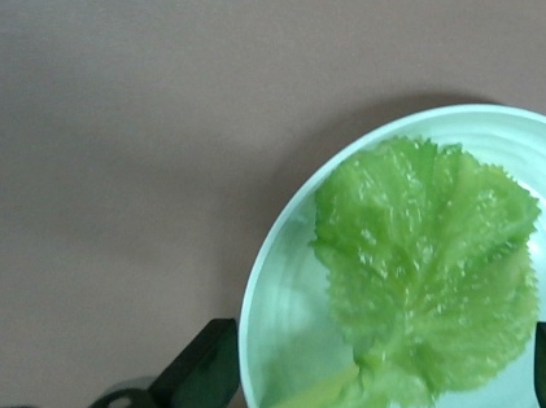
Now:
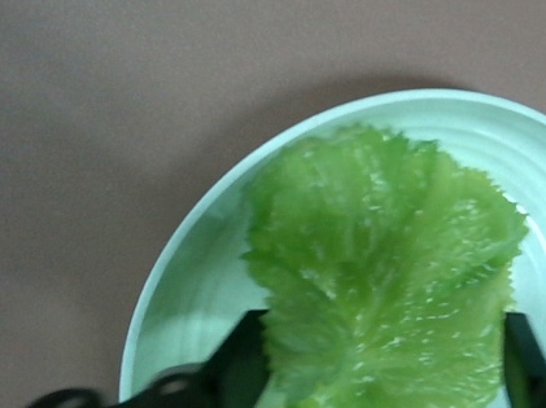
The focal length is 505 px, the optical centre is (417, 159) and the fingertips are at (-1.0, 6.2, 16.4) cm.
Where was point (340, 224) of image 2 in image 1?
[386, 216]
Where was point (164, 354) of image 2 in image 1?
[265, 320]
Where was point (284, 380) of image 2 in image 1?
[348, 336]
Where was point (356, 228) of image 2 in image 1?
[398, 218]
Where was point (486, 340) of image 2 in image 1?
[512, 302]
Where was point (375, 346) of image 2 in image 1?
[422, 313]
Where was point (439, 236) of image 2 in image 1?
[466, 221]
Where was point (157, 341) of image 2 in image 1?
[261, 311]
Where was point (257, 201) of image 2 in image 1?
[321, 202]
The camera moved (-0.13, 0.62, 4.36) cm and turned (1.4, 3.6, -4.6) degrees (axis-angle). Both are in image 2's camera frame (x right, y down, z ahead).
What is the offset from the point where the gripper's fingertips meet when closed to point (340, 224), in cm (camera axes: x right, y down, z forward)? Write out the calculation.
Same point in image 1: (386, 216)
Lens distortion: small
With the camera's turn undone = (386, 216) rotated by (-1.4, -3.6, 4.6) degrees = (349, 225)
Parallax in x = 349 - 340 = 9 px, too small to triangulate
Depth ≈ 15.7 cm
Right of the camera = (x - centre x) × depth / focal length = (340 - 417) × 15.7 / 505 = -2.4 cm
Down from the camera = (y - centre y) × depth / focal length = (224 - 159) × 15.7 / 505 = 2.0 cm
Offset = (right, down, depth) - fingertips = (-2.4, 2.0, 15.7) - (-1.0, 6.2, 16.4) = (-1.4, -4.2, -0.7) cm
Is that point where the fingertips would close? no
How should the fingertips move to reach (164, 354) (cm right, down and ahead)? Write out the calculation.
Same point in image 1: (265, 320)
Lens distortion: small
With the camera's turn undone = (265, 320) rotated by (-1.4, -3.6, 4.6) degrees = (215, 323)
Parallax in x = 215 - 164 = 51 px
Pixels from centre = 215 - 417 = -202 px
Depth = (focal length × move right - pixels from centre × move ahead) / parallax = (505 × (-0.13) - (-202) × 4.36) / 51 = (-65.65 - (-880.72)) / 51 = 815.07 / 51 = 16.0 cm
Right of the camera = (x - centre x) × depth / focal length = (164 - 417) × 16.0 / 505 = -8.0 cm
Down from the camera = (y - centre y) × depth / focal length = (354 - 159) × 16.0 / 505 = 6.2 cm
Offset = (right, down, depth) - fingertips = (-8.0, 6.2, 16.0) - (-1.0, 6.2, 16.4) = (-7.0, 0.0, -0.4) cm
Is that point where the fingertips would close? no
